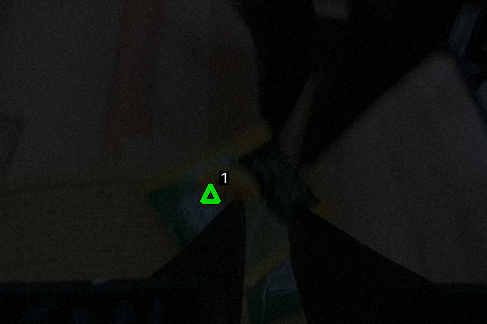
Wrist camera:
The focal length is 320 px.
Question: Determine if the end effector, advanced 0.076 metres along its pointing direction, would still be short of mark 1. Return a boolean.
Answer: False

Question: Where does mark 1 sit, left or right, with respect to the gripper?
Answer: left

